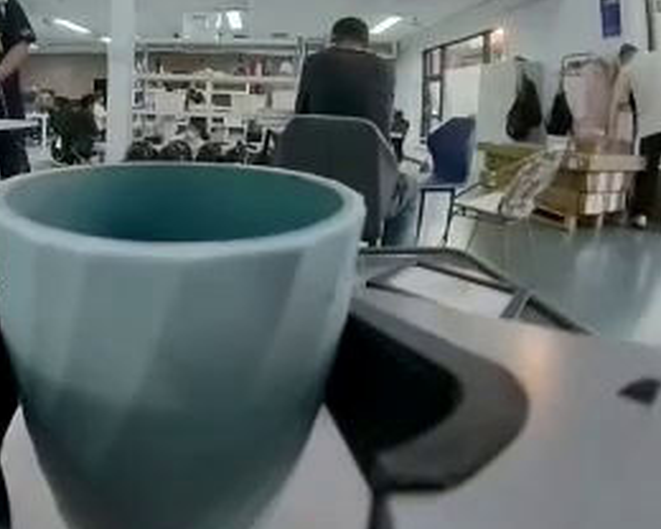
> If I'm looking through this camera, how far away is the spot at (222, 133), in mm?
About 4056 millimeters from the camera.
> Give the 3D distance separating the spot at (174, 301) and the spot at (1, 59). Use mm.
1884 millimeters or so.
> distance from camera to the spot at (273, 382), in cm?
It's roughly 10.7 centimeters from the lens.
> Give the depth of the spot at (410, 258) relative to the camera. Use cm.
That's 58.6 centimeters.
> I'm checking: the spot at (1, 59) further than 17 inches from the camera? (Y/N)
Y
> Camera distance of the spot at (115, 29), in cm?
299.2 centimeters, roughly.
